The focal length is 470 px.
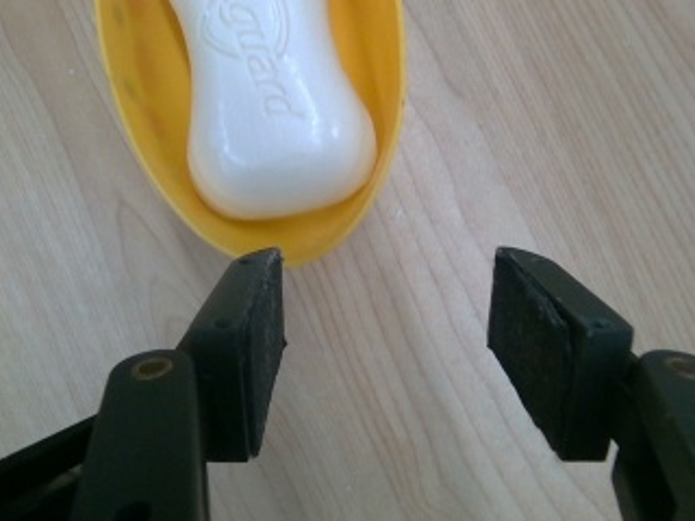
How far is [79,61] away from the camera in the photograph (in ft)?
0.586

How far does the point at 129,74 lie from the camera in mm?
128

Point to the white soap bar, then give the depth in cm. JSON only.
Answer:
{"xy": [266, 103], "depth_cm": 11.9}

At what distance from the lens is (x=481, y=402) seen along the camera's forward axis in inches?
6.71

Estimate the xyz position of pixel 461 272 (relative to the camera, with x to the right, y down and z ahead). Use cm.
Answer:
(4.2, 0.4, 17.2)

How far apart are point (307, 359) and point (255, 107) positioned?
0.302ft

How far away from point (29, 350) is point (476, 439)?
0.168 metres

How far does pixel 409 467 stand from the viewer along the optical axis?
170mm

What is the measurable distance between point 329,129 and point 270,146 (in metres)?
0.015

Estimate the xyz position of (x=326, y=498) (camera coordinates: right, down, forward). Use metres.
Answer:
(-0.007, 0.086, 0.170)

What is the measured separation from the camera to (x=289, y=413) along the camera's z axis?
0.562ft

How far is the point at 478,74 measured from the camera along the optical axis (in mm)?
175

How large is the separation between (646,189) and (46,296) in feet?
0.741

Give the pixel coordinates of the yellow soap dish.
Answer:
(131, 120)

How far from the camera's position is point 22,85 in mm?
179

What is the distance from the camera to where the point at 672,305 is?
0.171 meters
